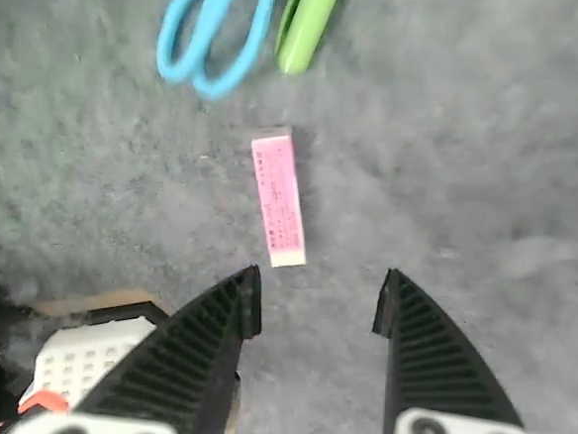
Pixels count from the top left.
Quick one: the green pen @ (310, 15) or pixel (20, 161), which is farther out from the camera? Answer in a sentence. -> In this photo, of pixel (20, 161) and the green pen @ (310, 15), the more distant one is pixel (20, 161).
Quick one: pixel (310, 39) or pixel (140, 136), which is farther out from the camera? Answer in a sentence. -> In this photo, of pixel (140, 136) and pixel (310, 39), the more distant one is pixel (140, 136).
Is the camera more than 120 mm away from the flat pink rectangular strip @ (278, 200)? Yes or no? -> Yes
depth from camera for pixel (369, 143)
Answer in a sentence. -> The depth at pixel (369, 143) is 187 mm.
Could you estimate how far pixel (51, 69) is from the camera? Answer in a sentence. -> From where the picture was taken, pixel (51, 69) is about 180 mm away.
